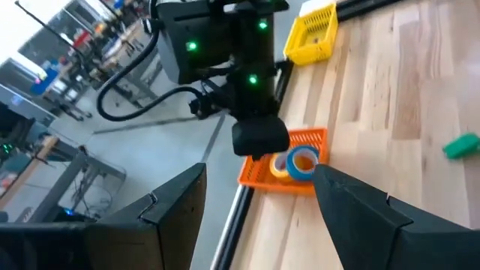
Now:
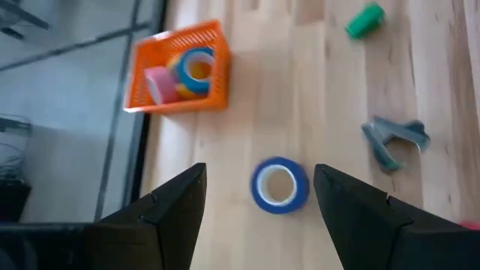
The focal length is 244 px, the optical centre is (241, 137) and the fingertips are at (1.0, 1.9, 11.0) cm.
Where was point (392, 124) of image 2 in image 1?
out of view
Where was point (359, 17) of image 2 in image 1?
[457, 142]
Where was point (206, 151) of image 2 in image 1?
[301, 229]
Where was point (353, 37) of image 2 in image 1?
[451, 157]
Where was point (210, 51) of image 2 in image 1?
[314, 149]
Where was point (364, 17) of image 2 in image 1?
[462, 143]
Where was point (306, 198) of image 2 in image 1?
out of view
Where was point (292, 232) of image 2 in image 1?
out of view
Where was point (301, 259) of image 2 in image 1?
out of view
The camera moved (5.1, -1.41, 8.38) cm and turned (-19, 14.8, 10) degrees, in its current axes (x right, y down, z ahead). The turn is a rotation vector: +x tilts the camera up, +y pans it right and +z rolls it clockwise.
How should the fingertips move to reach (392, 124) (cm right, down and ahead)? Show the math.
Same point in image 1: out of view, so can't triangulate
Depth ≈ 22.9 cm
Right of the camera ≈ 14.4 cm
Down from the camera ≈ -1.2 cm
Offset = (right, down, depth) - fingertips = (14.4, -1.2, 22.9) - (1.0, 1.9, 11.0) = (13.4, -3.1, 11.9) cm
Would the fingertips close on that exact spot? no
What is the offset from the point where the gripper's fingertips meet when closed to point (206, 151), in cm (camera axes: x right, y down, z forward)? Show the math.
Same point in image 1: (301, 229)
Lens distortion: small
Corrected for the turn = (301, 229) rotated by (19, -14.8, -10) degrees = (242, 137)
Disparity in x = 242 - 206 = 36 px
Pixels from centre = 242 - 241 = 1 px
Depth = (focal length × move right - pixels from centre × move ahead) / disparity = (244 × 5.1 - 1 × 8.38) / 36 = (1244.4 - 8.38) / 36 = 1236.02 / 36 = 34.3 cm
Right of the camera = (x - centre x) × depth / focal length = (206 - 241) × 34.3 / 244 = -4.9 cm
Down from the camera = (y - centre y) × depth / focal length = (151 - 137) × 34.3 / 244 = 2.0 cm
Offset = (right, down, depth) - fingertips = (-4.9, 2.0, 34.3) - (1.0, 1.9, 11.0) = (-5.9, 0.1, 23.3) cm
Would the fingertips close on that exact spot? no
